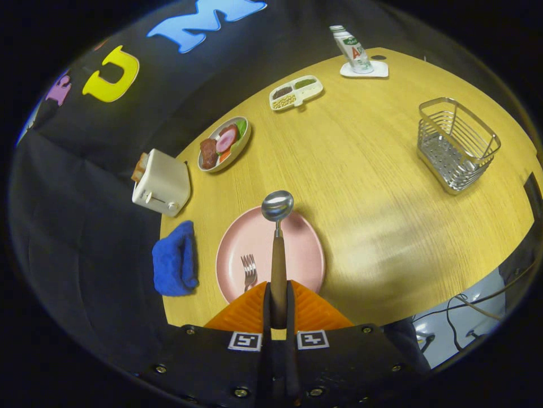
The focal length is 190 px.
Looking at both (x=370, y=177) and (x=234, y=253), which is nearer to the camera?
(x=370, y=177)

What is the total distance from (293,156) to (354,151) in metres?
0.117

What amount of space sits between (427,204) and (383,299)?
14.3cm

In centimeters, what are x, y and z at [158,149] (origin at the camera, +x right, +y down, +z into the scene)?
(-53.3, -29.7, 71.8)

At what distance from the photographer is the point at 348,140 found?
0.928 feet

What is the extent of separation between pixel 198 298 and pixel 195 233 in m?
0.175

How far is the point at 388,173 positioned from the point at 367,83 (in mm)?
326

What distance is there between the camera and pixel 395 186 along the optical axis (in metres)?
0.207

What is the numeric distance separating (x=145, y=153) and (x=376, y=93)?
674mm

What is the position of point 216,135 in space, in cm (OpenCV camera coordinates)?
(-17.7, -25.5, 54.5)

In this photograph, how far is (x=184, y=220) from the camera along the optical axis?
47.3cm

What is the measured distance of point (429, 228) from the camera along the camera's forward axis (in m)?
0.159

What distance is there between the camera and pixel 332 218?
0.242 metres

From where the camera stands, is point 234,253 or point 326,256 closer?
point 326,256

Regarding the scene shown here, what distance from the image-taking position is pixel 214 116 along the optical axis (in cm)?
65.6

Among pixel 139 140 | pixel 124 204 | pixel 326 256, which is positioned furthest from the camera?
pixel 124 204

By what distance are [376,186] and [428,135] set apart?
110 mm

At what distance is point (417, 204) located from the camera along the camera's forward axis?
0.590ft

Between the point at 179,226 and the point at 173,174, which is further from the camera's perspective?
the point at 173,174

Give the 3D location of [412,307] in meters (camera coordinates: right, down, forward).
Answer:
(0.154, 0.130, 0.127)

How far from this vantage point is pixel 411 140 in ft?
0.696

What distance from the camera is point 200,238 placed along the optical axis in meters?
0.396

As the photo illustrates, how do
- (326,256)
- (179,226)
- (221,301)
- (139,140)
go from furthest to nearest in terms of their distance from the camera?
(139,140) > (179,226) > (221,301) > (326,256)
